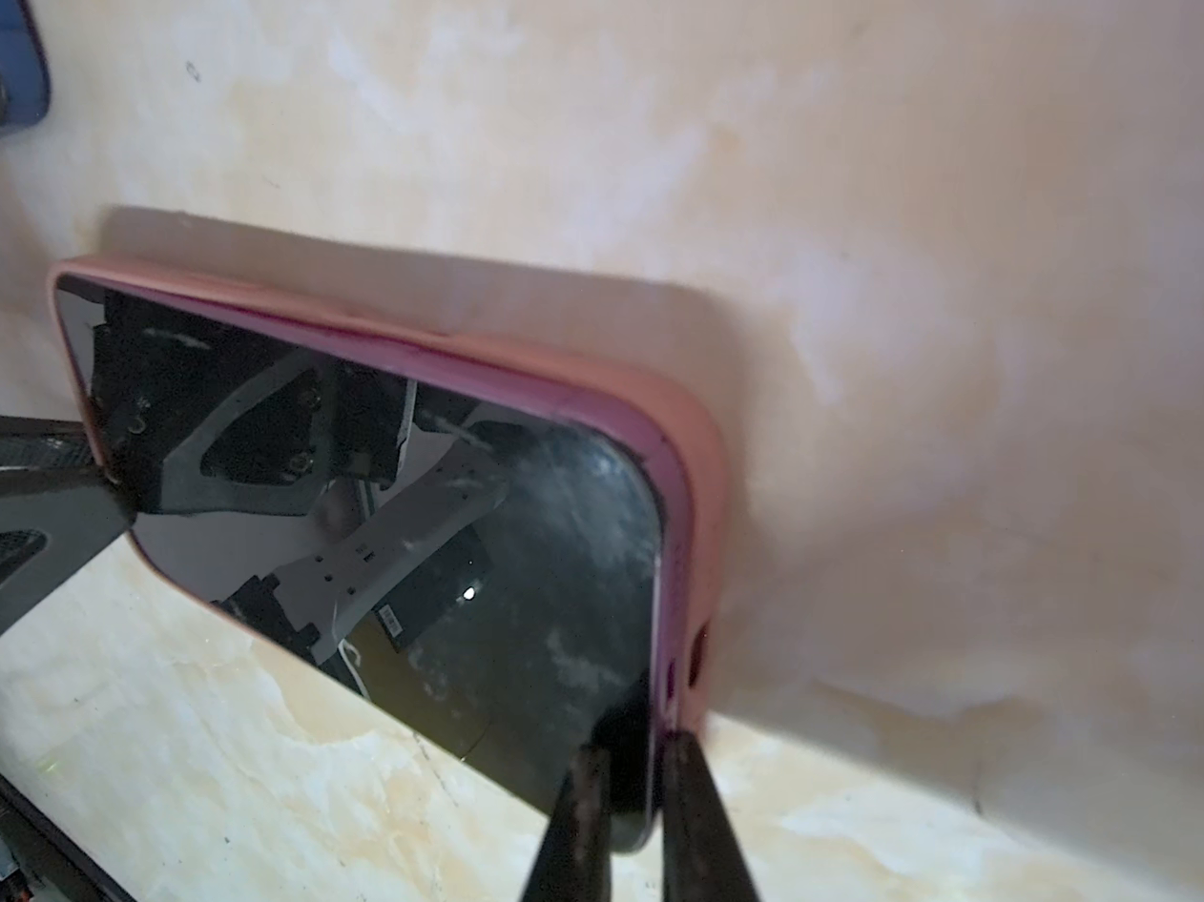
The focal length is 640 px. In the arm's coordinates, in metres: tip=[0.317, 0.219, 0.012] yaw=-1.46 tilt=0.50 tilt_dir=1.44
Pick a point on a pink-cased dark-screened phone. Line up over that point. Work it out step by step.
Pink-cased dark-screened phone: at (307, 435)
Where the gripper would land: (626, 769)
Gap right in the picture ≈ -0.055 m
Gap up in the picture ≈ 0.040 m
Picture right, in the arm's axes = (cos(yaw), sin(yaw)) = (cos(-1.46), sin(-1.46)) = (0.111, -0.994)
Picture up, in the arm's axes = (-sin(yaw), cos(yaw)) = (0.994, 0.111)
Move = gap right × picture right + gap up × picture up = -0.055 × (0.111, -0.994) + 0.040 × (0.994, 0.111) = (0.034, 0.059) m
Goal = tip + move = (0.317, 0.219) + (0.034, 0.059) = (0.351, 0.278) m
Length of the move = √(0.034² + 0.059²) = 0.068 m
Lined up to begin with (within 0.02 m)? 0.068 ≥ 0.02, so no
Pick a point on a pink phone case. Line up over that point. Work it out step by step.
Pink phone case: at (625, 402)
Where the gripper would land: (626, 769)
Gap right in the picture ≈ -0.001 m
Gap up in the picture ≈ 0.052 m
Picture right, in the arm's axes = (cos(yaw), sin(yaw)) = (cos(-1.46), sin(-1.46)) = (0.111, -0.994)
Picture up, in the arm's axes = (-sin(yaw), cos(yaw)) = (0.994, 0.111)
Move = gap right × picture right + gap up × picture up = -0.001 × (0.111, -0.994) + 0.052 × (0.994, 0.111) = (0.052, 0.007) m
Goal = tip + move = (0.317, 0.219) + (0.052, 0.007) = (0.369, 0.226) m
Length of the move = √(0.052² + 0.007²) = 0.052 m
Lined up to begin with (within 0.02 m)? 0.052 ≥ 0.02, so no
